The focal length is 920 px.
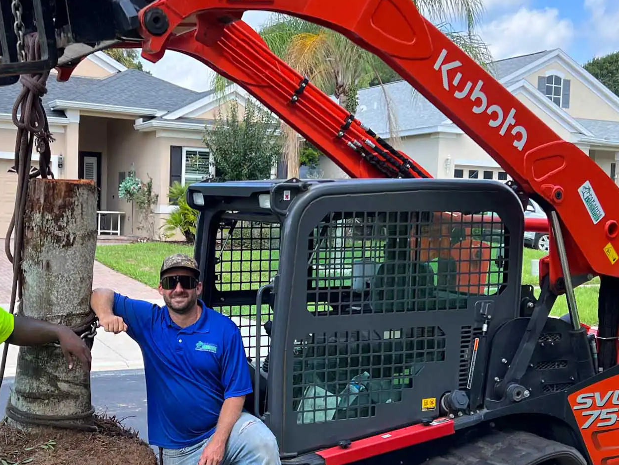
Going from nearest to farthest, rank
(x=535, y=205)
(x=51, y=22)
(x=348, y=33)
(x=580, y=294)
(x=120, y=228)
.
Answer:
(x=51, y=22)
(x=348, y=33)
(x=535, y=205)
(x=580, y=294)
(x=120, y=228)

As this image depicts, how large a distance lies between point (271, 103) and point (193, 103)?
20445 mm

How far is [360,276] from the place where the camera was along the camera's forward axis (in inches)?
158

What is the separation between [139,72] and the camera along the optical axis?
90.8 ft

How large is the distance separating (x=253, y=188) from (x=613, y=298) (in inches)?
75.0

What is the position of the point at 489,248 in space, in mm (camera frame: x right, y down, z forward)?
(820, 79, 4380)

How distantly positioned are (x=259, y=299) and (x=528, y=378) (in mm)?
1332

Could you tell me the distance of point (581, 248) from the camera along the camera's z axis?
4.62 m

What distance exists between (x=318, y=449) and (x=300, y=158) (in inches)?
746

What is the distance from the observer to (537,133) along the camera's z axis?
14.8 feet

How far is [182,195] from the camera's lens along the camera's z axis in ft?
73.2

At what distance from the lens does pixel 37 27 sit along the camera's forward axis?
3485 millimetres

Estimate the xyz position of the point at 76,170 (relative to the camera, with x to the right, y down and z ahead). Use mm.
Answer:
(-6154, -1656, 24104)

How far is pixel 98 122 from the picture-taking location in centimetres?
2700

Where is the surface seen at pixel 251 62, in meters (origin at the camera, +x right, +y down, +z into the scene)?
(-0.27, -0.78, 4.32)

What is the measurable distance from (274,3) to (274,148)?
18.0 meters

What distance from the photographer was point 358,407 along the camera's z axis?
4043mm

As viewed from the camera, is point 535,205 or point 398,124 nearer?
point 535,205

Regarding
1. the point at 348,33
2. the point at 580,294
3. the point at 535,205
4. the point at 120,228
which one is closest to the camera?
the point at 348,33

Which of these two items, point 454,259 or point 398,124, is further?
point 398,124

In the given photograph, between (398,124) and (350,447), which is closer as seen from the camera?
(350,447)

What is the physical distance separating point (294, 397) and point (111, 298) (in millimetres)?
881

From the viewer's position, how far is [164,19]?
364 centimetres
